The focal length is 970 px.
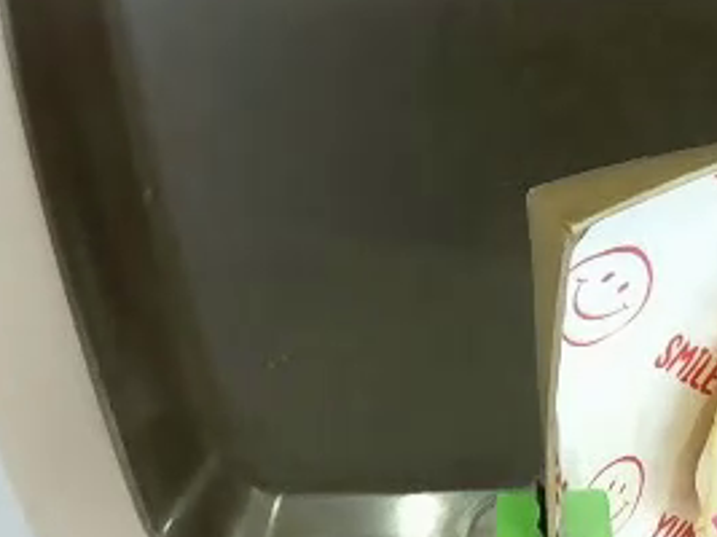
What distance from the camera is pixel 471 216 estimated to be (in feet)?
0.867

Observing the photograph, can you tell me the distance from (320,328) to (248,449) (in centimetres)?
5.4

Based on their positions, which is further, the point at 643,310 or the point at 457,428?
the point at 457,428

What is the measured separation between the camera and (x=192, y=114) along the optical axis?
26.7cm

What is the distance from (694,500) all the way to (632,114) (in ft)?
0.383

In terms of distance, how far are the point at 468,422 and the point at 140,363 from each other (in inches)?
4.01

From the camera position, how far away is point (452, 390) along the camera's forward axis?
0.289m

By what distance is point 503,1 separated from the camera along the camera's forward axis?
0.782ft

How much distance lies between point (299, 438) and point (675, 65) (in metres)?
0.162

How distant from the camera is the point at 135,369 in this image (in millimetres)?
294

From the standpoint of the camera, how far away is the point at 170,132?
27.0cm

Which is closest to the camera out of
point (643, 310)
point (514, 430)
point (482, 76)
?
point (643, 310)

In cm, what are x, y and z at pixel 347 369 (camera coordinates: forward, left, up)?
(29.2, 0.4, -3.0)

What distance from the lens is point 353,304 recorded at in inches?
11.12

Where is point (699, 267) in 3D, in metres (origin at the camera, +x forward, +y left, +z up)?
(0.142, -0.052, 0.000)

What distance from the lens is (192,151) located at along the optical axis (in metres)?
0.271

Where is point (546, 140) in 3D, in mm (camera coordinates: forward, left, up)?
(252, -49, 34)

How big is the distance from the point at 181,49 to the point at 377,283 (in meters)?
0.086

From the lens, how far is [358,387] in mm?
295

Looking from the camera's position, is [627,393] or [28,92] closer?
[627,393]

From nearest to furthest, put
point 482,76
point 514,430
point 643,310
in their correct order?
1. point 643,310
2. point 482,76
3. point 514,430

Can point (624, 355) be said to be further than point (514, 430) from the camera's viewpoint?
No

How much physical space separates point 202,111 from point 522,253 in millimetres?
97
